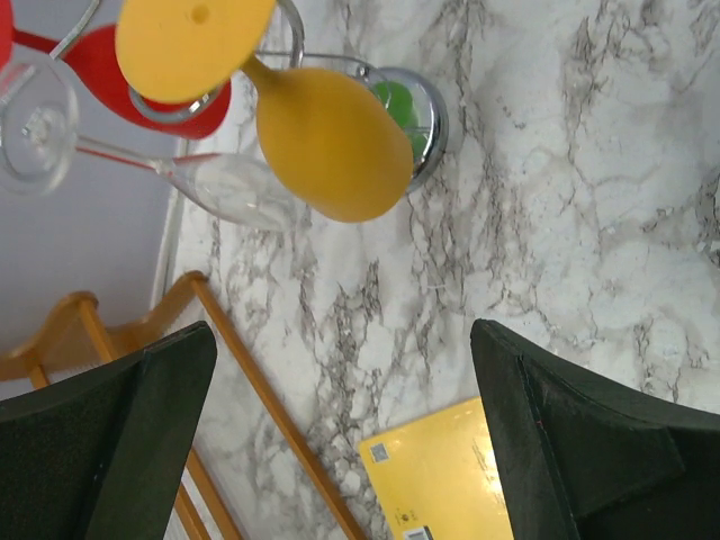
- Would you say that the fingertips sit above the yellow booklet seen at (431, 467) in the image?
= yes
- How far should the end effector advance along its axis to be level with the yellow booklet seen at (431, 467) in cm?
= 5.6
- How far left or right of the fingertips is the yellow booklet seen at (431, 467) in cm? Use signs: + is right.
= +7.7
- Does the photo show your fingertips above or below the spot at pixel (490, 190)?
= below
